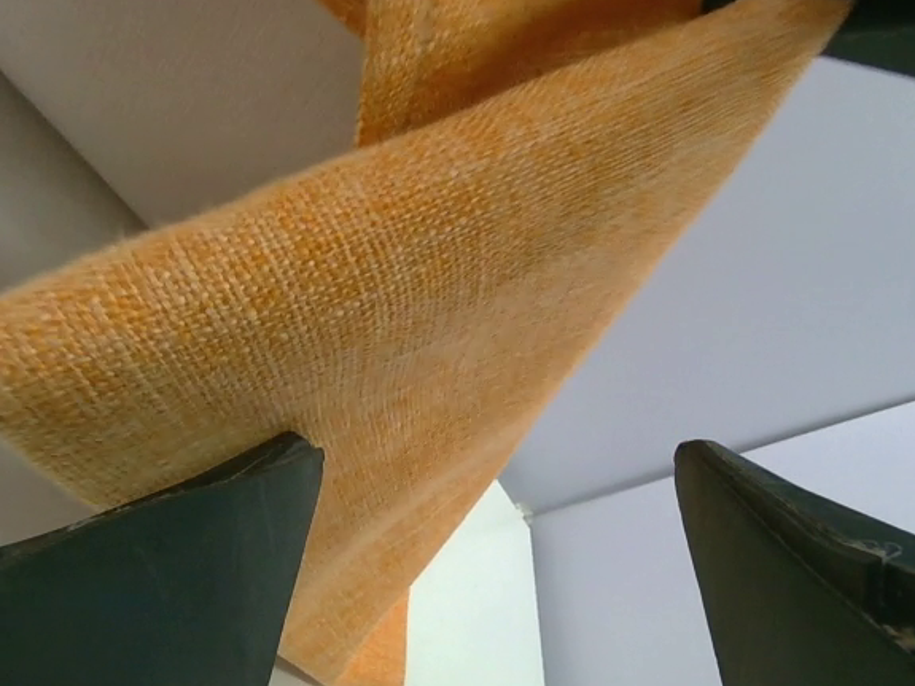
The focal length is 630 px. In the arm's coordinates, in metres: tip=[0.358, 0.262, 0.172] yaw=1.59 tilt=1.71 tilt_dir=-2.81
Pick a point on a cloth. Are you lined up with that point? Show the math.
Cloth: at (390, 304)
Going straight down, the gripper lands at: (348, 502)
Offset right in the picture ≈ -0.048 m, after correcting for the viewing angle (in raw pixels, the point is right of the landing spot)
Offset up in the picture ≈ -0.018 m, after correcting for the viewing angle (in raw pixels, the point is above the landing spot)
Picture right, in the arm's axes = (cos(yaw), sin(yaw)) = (cos(1.59), sin(1.59)) = (-0.019, 1.000)
Picture up, in the arm's axes = (-sin(yaw), cos(yaw)) = (-1.000, -0.019)
Move = offset right · picture right + offset up · picture up = -0.048 · (-0.019, 1.000) + (-0.018) · (-1.000, -0.019) = (0.019, -0.048) m
Goal = tip + move = (0.358, 0.262) + (0.019, -0.048) = (0.377, 0.214) m
Length of the move = √(0.019² + (-0.048)²) = 0.052 m
Lined up (within 0.02 m)? 0.052 ≥ 0.02, so no
